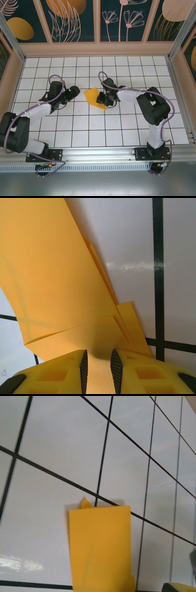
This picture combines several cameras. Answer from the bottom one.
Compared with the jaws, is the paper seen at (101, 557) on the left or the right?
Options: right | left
right
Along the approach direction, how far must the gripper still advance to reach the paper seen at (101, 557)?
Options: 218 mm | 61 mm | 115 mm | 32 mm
115 mm
